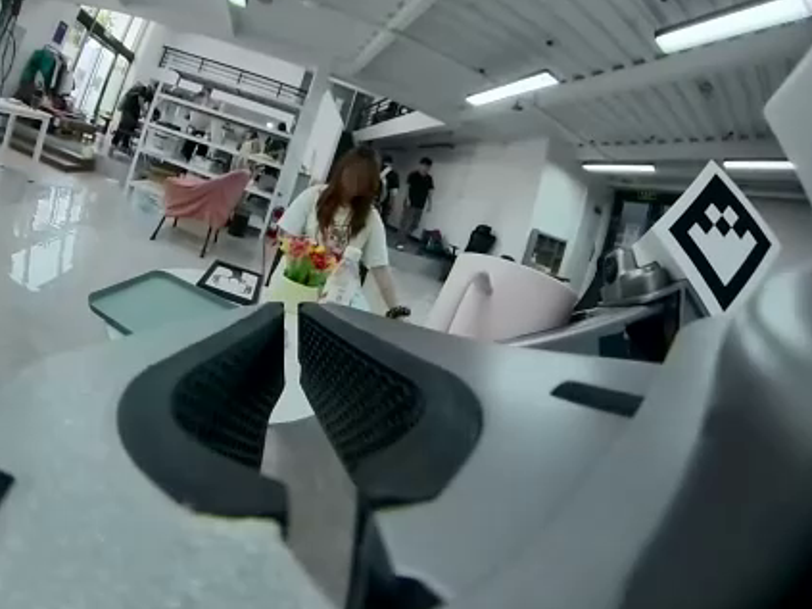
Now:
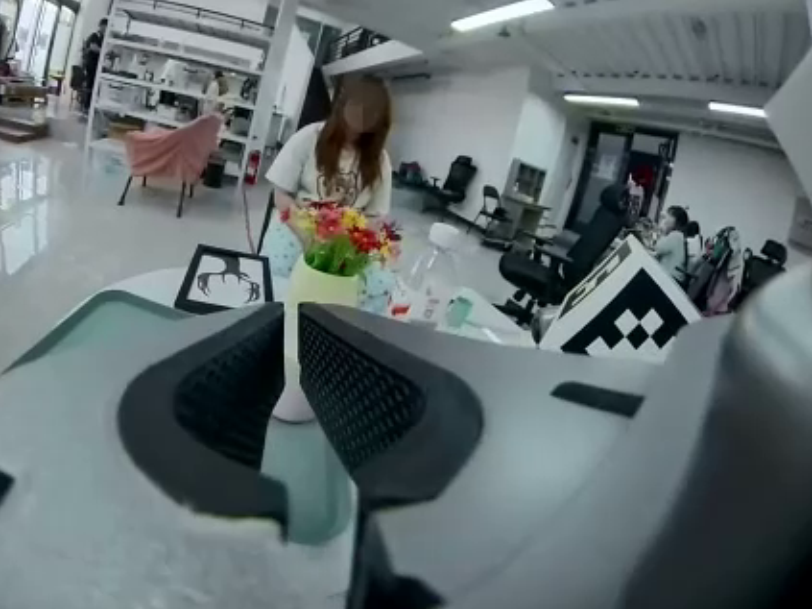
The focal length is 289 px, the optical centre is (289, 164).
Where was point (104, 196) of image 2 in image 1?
[137, 231]
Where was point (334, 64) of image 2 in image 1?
[364, 130]
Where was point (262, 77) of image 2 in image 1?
[291, 140]
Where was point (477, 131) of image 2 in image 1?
[497, 201]
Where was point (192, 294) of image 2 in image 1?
[209, 283]
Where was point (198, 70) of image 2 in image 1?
[235, 129]
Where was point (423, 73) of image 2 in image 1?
[446, 143]
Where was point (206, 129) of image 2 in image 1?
[236, 182]
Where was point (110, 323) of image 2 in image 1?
[156, 286]
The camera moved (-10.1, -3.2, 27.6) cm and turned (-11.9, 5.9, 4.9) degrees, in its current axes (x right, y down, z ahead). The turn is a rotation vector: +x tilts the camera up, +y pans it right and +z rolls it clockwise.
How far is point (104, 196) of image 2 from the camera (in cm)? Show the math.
Same point in image 1: (137, 231)
Lens distortion: too large to triangulate
Depth ~ 216.8 cm
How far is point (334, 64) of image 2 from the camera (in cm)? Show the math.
Same point in image 1: (364, 130)
Lens distortion: small
With the camera's turn undone = (364, 130) rotated by (11.9, -5.9, -4.9) degrees = (330, 63)
Shift in x = 330 - 334 = -4 px, too small to triangulate
Depth ~ 602.2 cm
